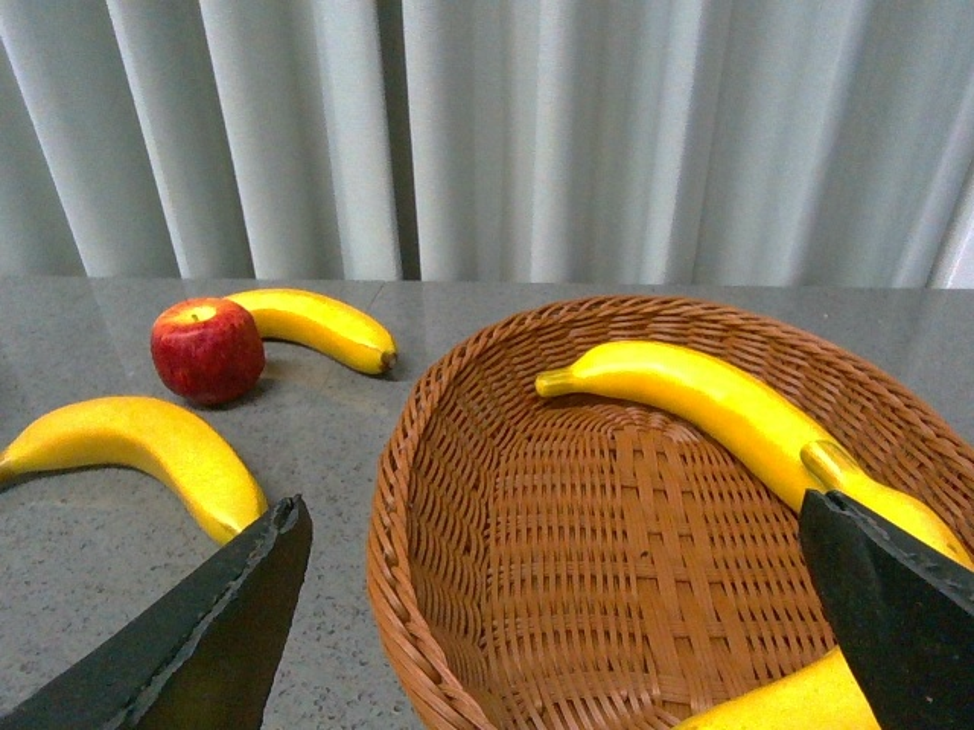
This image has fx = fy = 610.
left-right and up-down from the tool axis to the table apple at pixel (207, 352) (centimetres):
left by 18.7 / down by 11.1
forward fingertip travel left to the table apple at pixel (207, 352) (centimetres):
26.1
